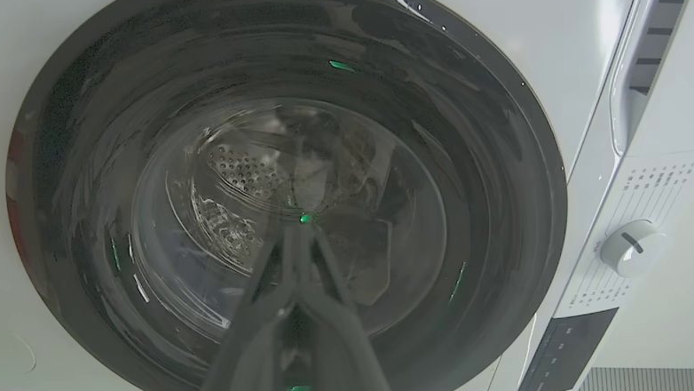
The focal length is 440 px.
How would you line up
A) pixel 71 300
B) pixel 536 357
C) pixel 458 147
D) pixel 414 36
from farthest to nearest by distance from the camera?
pixel 536 357 > pixel 71 300 > pixel 458 147 > pixel 414 36

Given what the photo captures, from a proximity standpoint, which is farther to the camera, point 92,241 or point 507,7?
point 92,241

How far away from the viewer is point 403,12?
29.9 centimetres

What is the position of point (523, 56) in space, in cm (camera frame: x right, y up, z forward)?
(13.2, 10.5, 34.5)

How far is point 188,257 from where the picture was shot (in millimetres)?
475

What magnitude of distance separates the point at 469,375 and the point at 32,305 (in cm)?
51.4

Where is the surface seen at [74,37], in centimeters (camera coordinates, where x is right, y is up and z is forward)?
(-19.5, 11.3, 29.5)

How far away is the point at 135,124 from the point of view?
1.132 ft

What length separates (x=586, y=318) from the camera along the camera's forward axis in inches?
21.08

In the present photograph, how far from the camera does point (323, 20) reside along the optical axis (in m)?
0.300

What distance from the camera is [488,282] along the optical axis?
16.69 inches

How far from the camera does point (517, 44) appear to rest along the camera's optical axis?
13.35 inches

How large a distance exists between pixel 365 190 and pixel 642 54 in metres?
0.246

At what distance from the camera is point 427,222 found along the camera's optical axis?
1.384 feet

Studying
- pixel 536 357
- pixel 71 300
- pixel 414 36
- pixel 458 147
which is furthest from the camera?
pixel 536 357

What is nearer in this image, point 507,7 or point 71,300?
point 507,7

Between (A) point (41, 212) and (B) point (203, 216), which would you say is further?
(B) point (203, 216)

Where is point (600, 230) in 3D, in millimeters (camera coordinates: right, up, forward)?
(249, -35, 453)

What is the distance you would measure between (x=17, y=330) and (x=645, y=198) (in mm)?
732

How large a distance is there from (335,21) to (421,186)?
16.6 centimetres

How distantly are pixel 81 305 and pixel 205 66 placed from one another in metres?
0.295

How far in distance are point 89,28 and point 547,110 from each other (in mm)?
356

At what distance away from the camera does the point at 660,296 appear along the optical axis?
68.1cm
